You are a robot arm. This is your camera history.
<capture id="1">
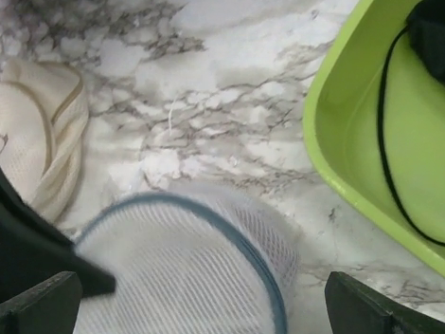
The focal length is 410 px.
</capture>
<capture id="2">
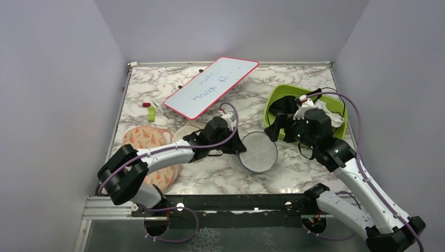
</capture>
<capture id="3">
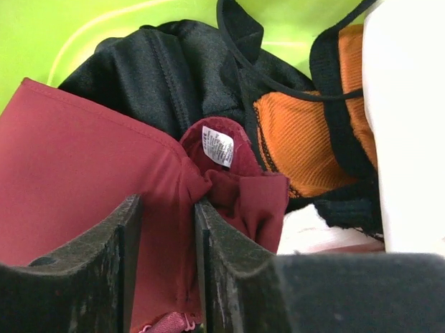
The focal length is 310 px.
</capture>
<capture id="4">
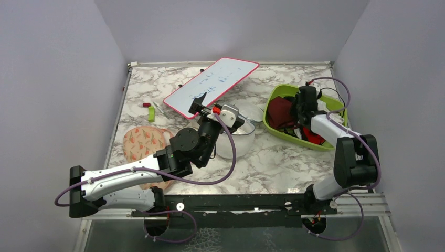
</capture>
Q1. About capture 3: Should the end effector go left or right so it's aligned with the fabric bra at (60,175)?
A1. left

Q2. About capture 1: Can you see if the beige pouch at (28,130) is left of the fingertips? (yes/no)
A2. yes

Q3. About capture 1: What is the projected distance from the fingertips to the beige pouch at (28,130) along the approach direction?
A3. roughly 26.7 cm

